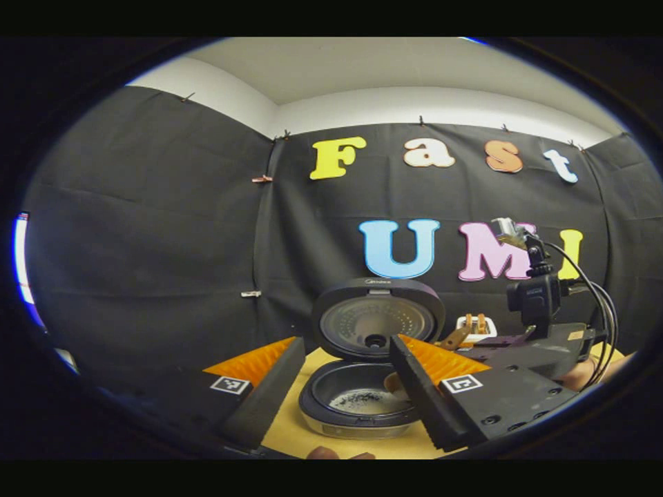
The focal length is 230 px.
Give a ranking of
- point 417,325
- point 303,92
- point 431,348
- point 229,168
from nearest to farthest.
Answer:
1. point 431,348
2. point 417,325
3. point 229,168
4. point 303,92

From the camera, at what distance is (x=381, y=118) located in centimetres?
104.4

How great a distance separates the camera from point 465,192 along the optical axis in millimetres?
814

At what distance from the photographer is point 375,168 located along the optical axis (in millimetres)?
960

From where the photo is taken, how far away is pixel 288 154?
1.079 m

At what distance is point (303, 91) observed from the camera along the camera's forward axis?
122.9 centimetres

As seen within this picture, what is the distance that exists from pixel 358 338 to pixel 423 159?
0.920 metres

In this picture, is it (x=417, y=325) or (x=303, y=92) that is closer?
(x=417, y=325)

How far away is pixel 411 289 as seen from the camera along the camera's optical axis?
0.322m

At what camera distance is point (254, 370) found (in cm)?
9.5

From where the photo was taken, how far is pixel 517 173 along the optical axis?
27.13 inches

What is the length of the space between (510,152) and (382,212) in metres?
0.763

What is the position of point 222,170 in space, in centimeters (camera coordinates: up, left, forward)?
(41.5, 51.6, 88.0)

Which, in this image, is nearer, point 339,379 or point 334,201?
point 339,379

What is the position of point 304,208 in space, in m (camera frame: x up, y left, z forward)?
(0.220, 0.132, 1.036)

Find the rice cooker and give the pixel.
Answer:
(356, 421)

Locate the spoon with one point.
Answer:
[396,382]

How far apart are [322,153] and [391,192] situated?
0.422 m

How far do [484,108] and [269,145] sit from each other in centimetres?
133.5
